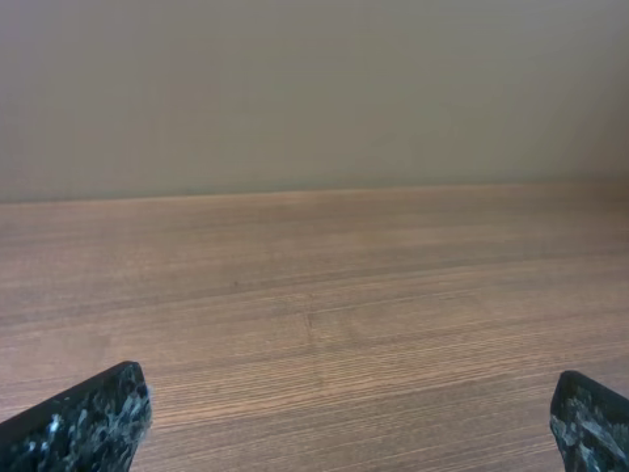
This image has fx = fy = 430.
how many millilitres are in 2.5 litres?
there are 2500 millilitres in 2.5 litres.
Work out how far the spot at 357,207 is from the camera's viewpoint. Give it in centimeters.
59.0
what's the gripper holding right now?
nothing, it's empty
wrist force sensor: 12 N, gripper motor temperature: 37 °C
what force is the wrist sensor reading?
the wrist force sensor reads 12 N.
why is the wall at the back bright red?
it isn't red, it's a plain greyish beige.
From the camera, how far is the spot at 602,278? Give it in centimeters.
44.4
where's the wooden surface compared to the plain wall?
the wooden surface is in front of the wall, below it in the view.
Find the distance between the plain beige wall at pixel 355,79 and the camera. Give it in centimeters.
58.2
